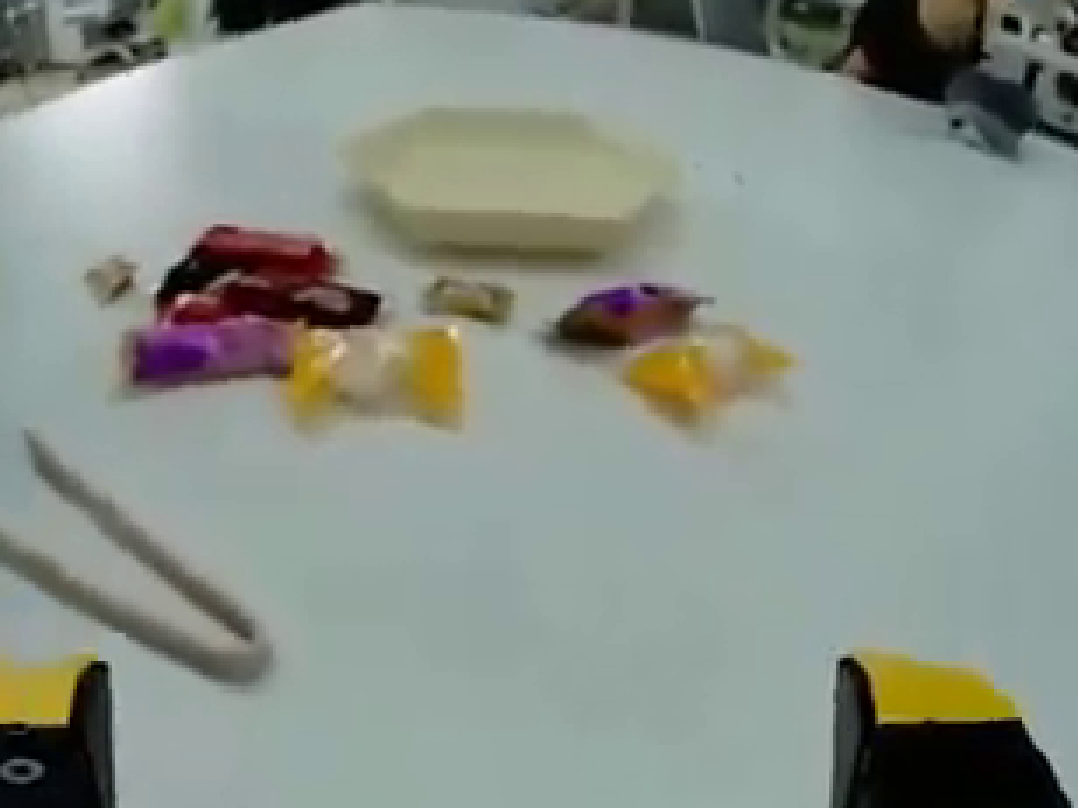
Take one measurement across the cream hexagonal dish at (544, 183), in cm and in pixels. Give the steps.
True size ≈ 21.0 cm
Opposite edges: (350, 172), (668, 189)
Size in the image = sqrt((668 - 350)^2 + (189 - 172)^2) = 318 px
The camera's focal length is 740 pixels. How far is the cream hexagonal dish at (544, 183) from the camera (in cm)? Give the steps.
Depth = focal length * true size / size in the image = 740 * 21.0 / 318 = 48.9 cm
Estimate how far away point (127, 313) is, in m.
0.356
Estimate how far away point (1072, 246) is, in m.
0.498
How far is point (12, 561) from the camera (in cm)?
21.9
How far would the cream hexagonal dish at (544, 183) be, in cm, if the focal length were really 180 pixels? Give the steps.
Depth = focal length * true size / size in the image = 180 * 21.0 / 318 = 11.9 cm
